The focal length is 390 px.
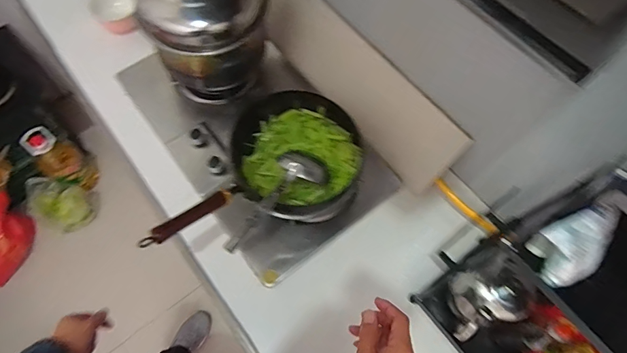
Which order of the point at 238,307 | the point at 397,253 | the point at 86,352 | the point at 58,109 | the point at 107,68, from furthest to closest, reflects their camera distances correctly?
the point at 58,109, the point at 107,68, the point at 397,253, the point at 238,307, the point at 86,352

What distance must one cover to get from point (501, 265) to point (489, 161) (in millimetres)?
192

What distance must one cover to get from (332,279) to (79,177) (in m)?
1.183

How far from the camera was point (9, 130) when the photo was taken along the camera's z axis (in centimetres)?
135.0

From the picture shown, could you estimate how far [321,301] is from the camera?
2.755 feet

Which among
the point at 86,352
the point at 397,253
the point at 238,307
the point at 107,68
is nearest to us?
the point at 86,352

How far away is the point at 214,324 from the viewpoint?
4.588 ft

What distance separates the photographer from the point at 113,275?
57.44 inches

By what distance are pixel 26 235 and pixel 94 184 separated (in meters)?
0.323

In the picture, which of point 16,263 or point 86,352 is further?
point 16,263

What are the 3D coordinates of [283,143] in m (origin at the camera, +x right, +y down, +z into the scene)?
(-0.065, -0.070, 0.851)

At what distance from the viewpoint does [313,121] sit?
0.858 metres

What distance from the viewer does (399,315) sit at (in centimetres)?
51.5

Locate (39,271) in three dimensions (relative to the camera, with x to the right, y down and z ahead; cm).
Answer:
(-114.3, 39.4, 154.7)

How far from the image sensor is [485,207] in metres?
0.771

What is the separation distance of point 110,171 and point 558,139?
1.652 metres

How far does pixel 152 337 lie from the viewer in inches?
54.83

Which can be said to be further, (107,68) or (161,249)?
(161,249)

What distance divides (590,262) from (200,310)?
1.255m

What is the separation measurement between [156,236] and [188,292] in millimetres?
937

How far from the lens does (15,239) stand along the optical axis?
136.9 centimetres

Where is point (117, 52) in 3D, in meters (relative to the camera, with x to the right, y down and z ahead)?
(-0.518, -0.327, 1.017)

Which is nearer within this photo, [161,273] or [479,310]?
[479,310]
